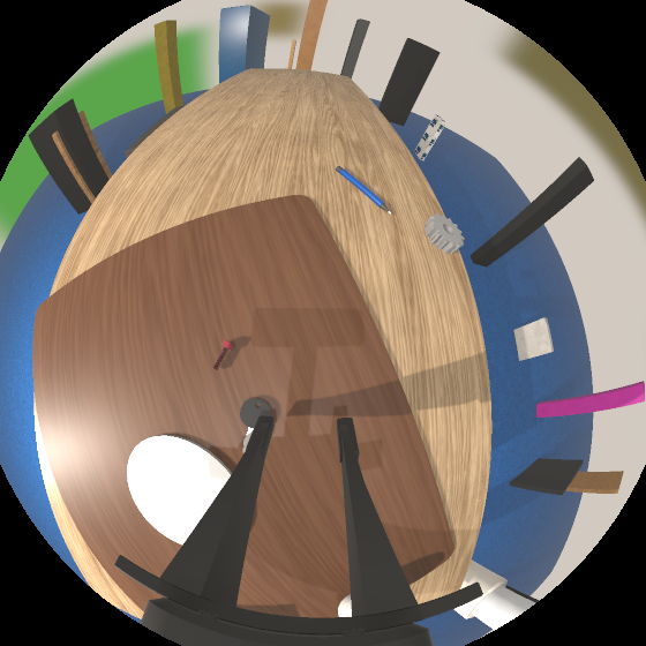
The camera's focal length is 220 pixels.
For this image, determine the depth of the gear at [441, 235].
(A) 200mm
(B) 92mm
(A) 200mm
At what distance from the camera does the key at [252, 414] appear?
(A) 202mm
(B) 80mm
(C) 127mm
(C) 127mm
How far is the pen at [362, 188] from where the picture was taken?
(A) 381mm
(B) 213mm
(C) 119mm
(B) 213mm
Estimate how far from the lens the bolt at [223, 353] is.
(A) 81mm
(B) 134mm
(B) 134mm
Find the distance between the coaster at [174, 483] and the camera.
(A) 51mm
(B) 365mm
(C) 189mm
(D) 98mm
(D) 98mm
How far away from the viewer does the spot at [530, 331] sit?
(A) 1610mm
(B) 975mm
(B) 975mm
